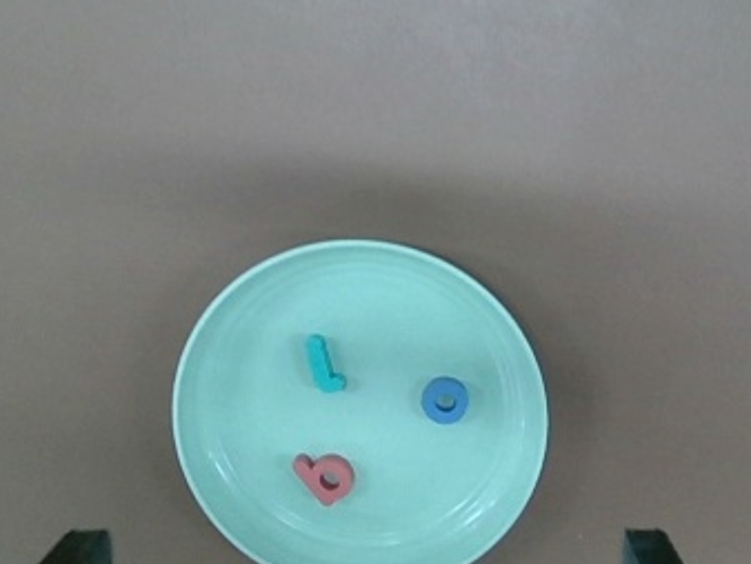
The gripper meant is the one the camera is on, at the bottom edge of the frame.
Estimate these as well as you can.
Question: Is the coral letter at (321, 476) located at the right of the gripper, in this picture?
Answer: no

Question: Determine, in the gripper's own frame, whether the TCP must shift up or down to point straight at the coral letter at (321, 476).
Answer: down

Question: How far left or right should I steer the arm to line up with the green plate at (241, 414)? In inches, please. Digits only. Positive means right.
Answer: -3.6

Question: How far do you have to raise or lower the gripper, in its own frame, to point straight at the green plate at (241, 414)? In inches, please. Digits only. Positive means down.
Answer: 2.7

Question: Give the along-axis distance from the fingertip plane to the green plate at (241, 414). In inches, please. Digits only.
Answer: 11.9

